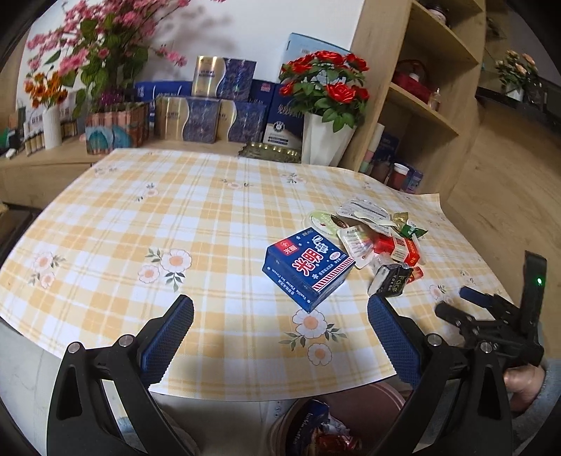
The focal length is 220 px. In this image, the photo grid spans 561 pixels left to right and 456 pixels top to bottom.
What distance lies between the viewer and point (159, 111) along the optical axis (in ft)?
2.01

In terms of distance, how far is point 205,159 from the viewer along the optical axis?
496mm

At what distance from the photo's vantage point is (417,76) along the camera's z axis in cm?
61.4

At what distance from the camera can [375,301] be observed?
0.10 m

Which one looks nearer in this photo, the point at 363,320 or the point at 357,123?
the point at 363,320

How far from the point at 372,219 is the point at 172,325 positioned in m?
0.39

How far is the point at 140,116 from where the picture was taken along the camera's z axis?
52.5 cm

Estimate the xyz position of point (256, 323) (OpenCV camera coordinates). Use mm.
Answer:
(-23, 92, 205)

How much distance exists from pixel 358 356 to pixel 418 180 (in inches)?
35.27

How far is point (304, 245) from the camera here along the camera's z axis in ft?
0.86

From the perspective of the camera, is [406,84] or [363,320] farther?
[406,84]

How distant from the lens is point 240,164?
0.52 m

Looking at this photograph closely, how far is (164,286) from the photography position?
0.679 feet

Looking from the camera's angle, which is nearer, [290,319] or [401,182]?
[290,319]

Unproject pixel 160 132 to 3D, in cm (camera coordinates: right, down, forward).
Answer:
(-44.6, -37.9, 65.8)

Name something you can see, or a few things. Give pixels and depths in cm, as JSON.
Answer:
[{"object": "checked cloth", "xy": [140, 218], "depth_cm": 27.9}]

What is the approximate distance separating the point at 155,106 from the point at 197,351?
83.6 centimetres

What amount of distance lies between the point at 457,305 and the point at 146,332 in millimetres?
463
